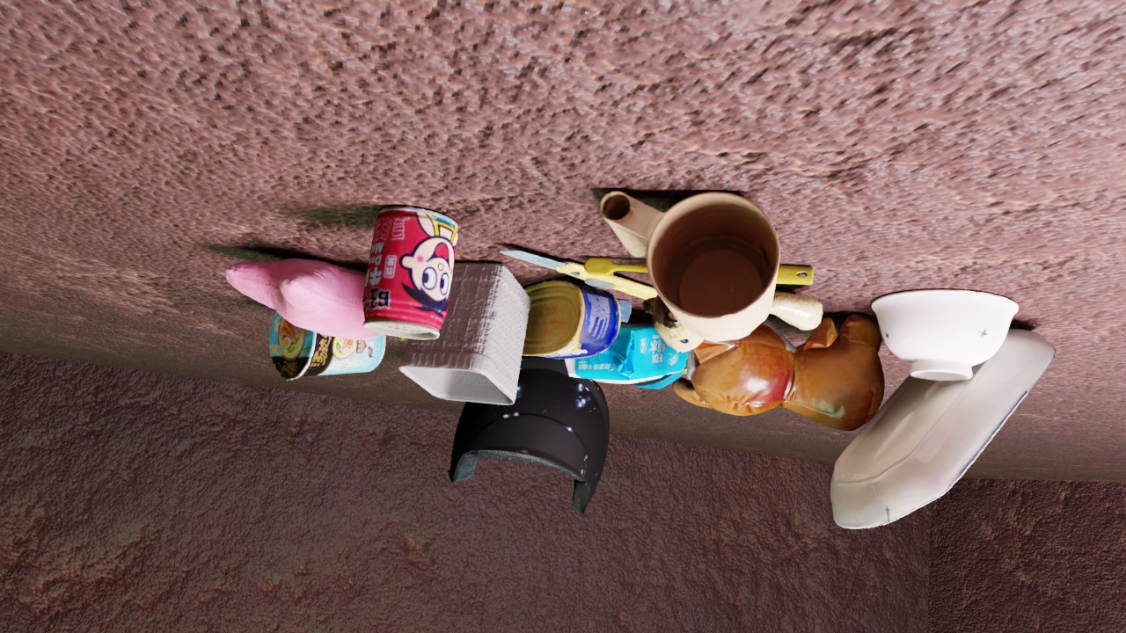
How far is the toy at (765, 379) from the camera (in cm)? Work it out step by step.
Edge pixels: (673, 384), (883, 384)
Physical span ≈ 21.0 cm
Apparent span = 883 - 673 = 210 px
Focal length ≈ 810 px
Depth = focal length × physical span / apparent span = 810 × 21.0 / 210 = 81.0 cm
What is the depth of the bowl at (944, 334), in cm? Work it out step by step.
Edge pixels: (870, 306), (1018, 306)
Physical span ≈ 13.1 cm
Apparent span = 1018 - 870 = 148 px
Depth = focal length × physical span / apparent span = 810 × 13.1 / 148 = 71.7 cm
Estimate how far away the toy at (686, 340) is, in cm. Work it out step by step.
Edge pixels: (653, 325), (822, 318)
Physical span ≈ 14.7 cm
Apparent span = √((822 - 653)² + (325 - 318)²) = 169 px
Depth = focal length × physical span / apparent span = 810 × 14.7 / 169 = 70.5 cm
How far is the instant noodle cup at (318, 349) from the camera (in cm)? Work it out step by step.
Edge pixels: (269, 340), (380, 363)
Physical span ≈ 15.0 cm
Apparent span = √((380 - 269)² + (363 - 340)²) = 113 px
Depth = focal length × physical span / apparent span = 810 × 15.0 / 113 = 107.5 cm
